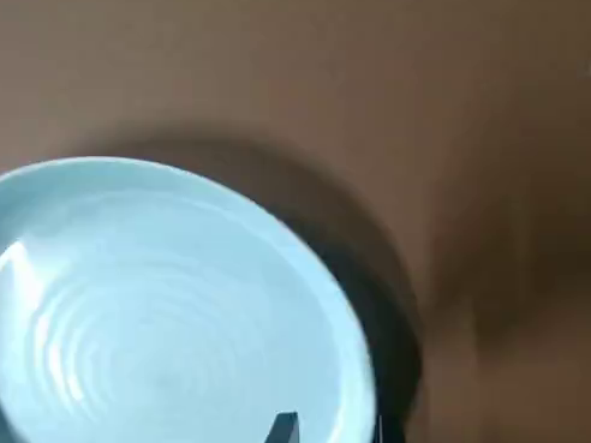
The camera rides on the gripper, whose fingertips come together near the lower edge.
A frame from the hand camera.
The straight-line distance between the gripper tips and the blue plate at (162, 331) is 8.9 cm.
